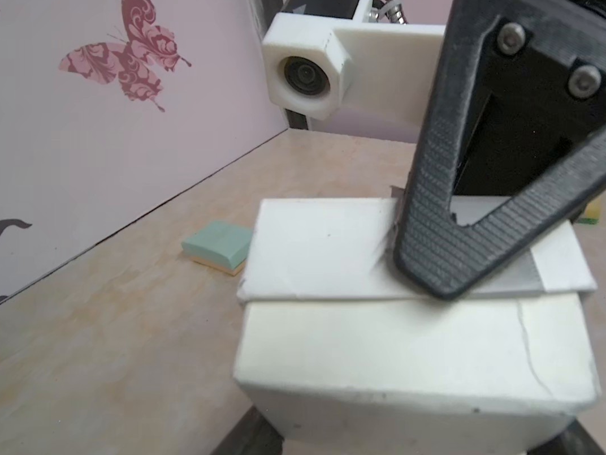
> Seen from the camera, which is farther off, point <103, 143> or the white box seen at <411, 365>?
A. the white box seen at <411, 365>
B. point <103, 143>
B. point <103, 143>
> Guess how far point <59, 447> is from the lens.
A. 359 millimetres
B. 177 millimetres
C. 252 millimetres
A. 359 millimetres
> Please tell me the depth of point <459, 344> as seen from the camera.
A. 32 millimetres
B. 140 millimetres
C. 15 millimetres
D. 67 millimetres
D. 67 millimetres
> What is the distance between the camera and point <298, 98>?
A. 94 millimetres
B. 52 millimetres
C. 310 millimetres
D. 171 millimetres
D. 171 millimetres
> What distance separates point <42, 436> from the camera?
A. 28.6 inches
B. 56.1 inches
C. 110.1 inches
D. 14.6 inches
D. 14.6 inches
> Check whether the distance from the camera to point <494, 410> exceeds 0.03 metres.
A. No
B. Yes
B. Yes
